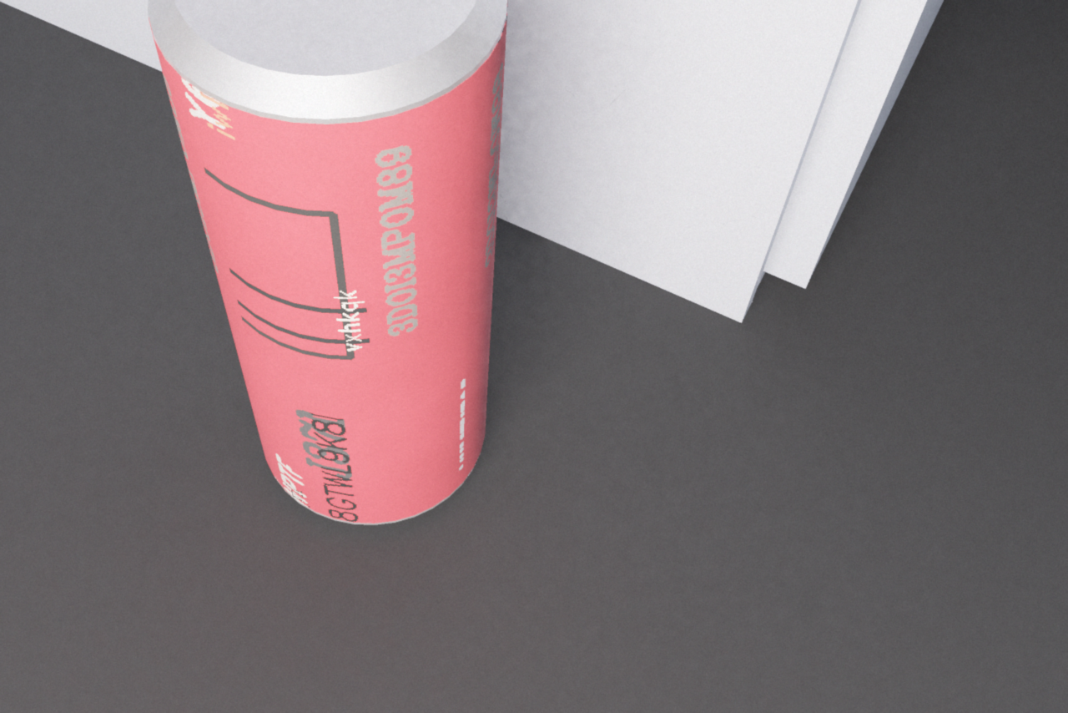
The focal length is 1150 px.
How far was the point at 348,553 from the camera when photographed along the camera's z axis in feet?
0.86

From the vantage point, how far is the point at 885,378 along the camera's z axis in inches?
11.72

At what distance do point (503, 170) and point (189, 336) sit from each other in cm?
9.2

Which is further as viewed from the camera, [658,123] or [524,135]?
[524,135]

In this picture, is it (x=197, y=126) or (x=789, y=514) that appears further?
(x=789, y=514)

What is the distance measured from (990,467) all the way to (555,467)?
0.11 meters

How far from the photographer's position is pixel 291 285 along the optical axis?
18.9 cm

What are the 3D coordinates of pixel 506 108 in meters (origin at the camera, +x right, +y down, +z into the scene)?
(-0.007, -0.062, 0.286)

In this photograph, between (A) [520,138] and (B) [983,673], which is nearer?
(B) [983,673]

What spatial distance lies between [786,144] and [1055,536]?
0.12m

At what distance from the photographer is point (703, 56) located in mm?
245

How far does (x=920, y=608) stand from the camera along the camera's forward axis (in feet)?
0.86

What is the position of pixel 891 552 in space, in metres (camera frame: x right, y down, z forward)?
(0.084, 0.046, 0.270)

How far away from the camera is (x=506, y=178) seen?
1.004 ft

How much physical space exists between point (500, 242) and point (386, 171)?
14.8cm

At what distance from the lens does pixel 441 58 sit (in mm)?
161

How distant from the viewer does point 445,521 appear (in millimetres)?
267
